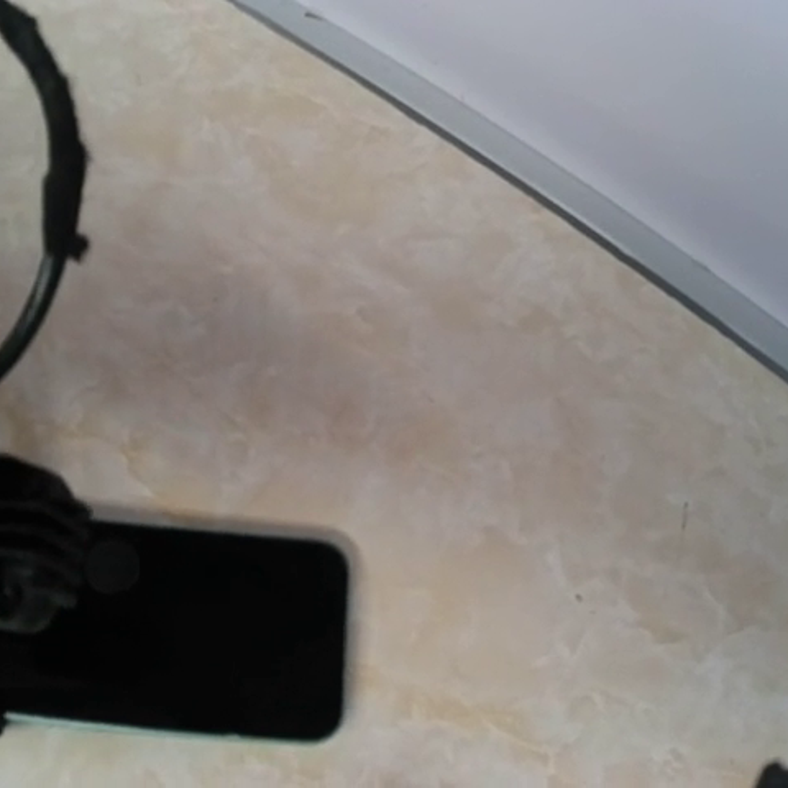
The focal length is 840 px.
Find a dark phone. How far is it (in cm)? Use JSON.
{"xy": [199, 631], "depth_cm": 27.5}
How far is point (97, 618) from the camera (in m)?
0.271
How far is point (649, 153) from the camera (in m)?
0.370
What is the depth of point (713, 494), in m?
0.329
